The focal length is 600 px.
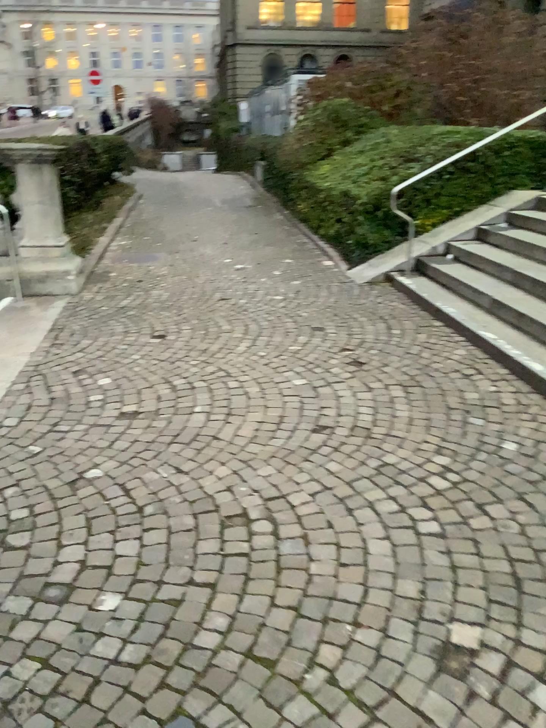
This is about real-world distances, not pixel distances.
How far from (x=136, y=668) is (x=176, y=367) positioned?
2.62 metres

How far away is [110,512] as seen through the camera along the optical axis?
2646 millimetres

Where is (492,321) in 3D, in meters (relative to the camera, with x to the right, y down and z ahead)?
(1.73, -0.27, 4.72)

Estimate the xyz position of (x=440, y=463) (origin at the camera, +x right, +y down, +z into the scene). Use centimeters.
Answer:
(84, 54, 300)

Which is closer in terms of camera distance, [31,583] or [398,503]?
[31,583]

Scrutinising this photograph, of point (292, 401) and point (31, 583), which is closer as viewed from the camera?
point (31, 583)

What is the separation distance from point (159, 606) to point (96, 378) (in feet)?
7.54

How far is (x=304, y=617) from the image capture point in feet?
6.66

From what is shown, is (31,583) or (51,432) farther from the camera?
(51,432)

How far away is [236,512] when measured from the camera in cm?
262

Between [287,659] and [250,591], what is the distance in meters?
0.33

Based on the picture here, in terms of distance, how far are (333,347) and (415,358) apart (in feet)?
2.06

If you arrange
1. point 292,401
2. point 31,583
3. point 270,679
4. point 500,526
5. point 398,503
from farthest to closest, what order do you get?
point 292,401, point 398,503, point 500,526, point 31,583, point 270,679

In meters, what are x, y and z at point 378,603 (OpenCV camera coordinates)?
(0.37, 0.86, 2.09)

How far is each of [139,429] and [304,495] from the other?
1.13 metres

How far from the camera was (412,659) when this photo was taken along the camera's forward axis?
1852mm

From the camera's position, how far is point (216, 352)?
4559 mm

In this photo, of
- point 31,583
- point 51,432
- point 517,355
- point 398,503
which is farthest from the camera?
point 517,355

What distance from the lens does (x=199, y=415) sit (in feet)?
11.6

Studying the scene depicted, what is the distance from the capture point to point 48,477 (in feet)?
9.62

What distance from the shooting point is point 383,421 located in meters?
3.46

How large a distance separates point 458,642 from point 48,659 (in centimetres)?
130

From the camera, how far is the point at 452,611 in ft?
6.72
